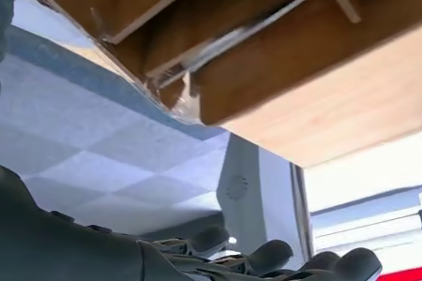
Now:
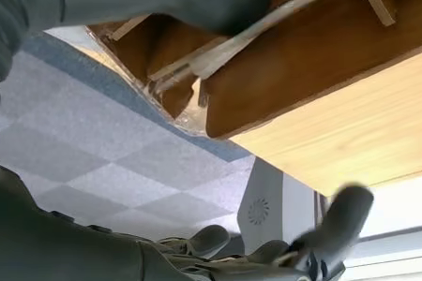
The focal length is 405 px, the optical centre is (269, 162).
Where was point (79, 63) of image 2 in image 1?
[40, 50]
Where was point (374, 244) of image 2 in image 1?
[351, 210]
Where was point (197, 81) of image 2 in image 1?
[187, 75]
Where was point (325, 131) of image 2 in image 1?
[300, 107]
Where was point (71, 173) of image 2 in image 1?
[43, 164]
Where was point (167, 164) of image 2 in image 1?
[141, 147]
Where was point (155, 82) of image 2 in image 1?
[152, 79]
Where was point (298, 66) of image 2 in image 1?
[280, 59]
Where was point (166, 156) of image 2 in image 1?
[139, 140]
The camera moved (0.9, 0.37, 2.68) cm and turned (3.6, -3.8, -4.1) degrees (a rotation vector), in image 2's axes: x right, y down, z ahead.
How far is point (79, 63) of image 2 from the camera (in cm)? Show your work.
Match in image 1: (40, 50)
Lens distortion: small
With the camera's turn undone = (40, 50) rotated by (-3.6, 3.8, 4.1) degrees = (85, 66)
Disparity in x = 85 - 79 = 6 px, too small to triangulate
Estimated depth ~ 158.4 cm
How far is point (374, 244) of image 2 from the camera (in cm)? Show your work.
Match in image 1: (351, 210)
Lens distortion: small
With the camera's turn undone = (351, 210) rotated by (-3.6, 3.8, 4.1) degrees = (376, 244)
Disparity in x = 376 - 374 = 2 px, too small to triangulate
Estimated depth ~ 398.2 cm
